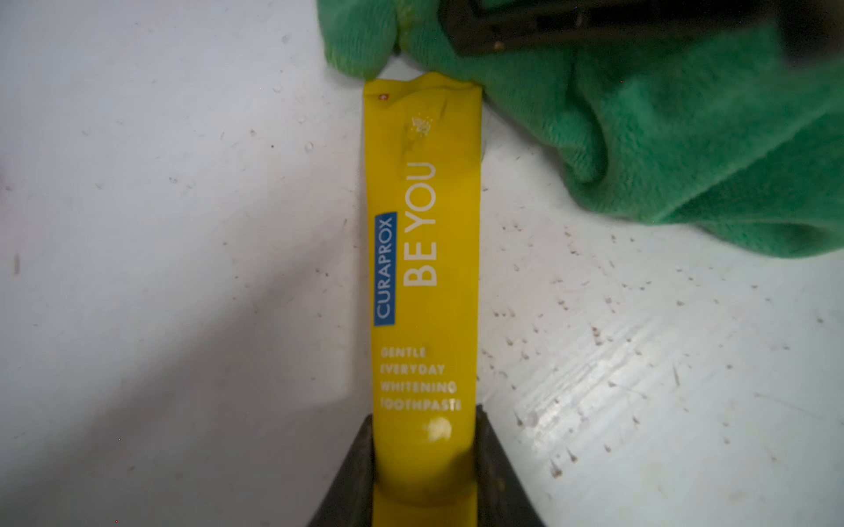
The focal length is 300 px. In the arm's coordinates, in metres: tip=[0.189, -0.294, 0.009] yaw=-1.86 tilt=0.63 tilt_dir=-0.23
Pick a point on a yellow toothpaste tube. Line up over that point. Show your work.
Yellow toothpaste tube: at (423, 273)
Spot straight below the gripper: (420, 425)
Gap right in the image ≈ 0.002 m
Gap up in the image ≈ 0.045 m
Image right, in the arm's axes = (cos(yaw), sin(yaw)) = (cos(-1.86), sin(-1.86)) = (-0.285, -0.958)
Image up, in the arm's axes = (-sin(yaw), cos(yaw)) = (0.958, -0.285)
Move = gap right · image right + gap up · image up = 0.002 · (-0.285, -0.958) + 0.045 · (0.958, -0.285) = (0.043, -0.015) m
Goal = tip + move = (0.189, -0.294) + (0.043, -0.015) = (0.232, -0.309) m
Length of the move = √(0.043² + (-0.015)²) = 0.046 m
Lined up already (within 0.02 m)? 0.046 ≥ 0.02, so no
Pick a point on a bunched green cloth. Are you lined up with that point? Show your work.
Bunched green cloth: at (663, 138)
Spot straight below the gripper: (420, 425)
Gap right in the image ≈ 0.063 m
Gap up in the image ≈ 0.074 m
Image right, in the arm's axes = (cos(yaw), sin(yaw)) = (cos(-1.86), sin(-1.86)) = (-0.285, -0.958)
Image up, in the arm's axes = (-sin(yaw), cos(yaw)) = (0.958, -0.285)
Move = gap right · image right + gap up · image up = 0.063 · (-0.285, -0.958) + 0.074 · (0.958, -0.285) = (0.053, -0.081) m
Goal = tip + move = (0.189, -0.294) + (0.053, -0.081) = (0.242, -0.375) m
Length of the move = √(0.053² + (-0.081)²) = 0.097 m
Lined up (within 0.02 m)? 0.097 ≥ 0.02, so no
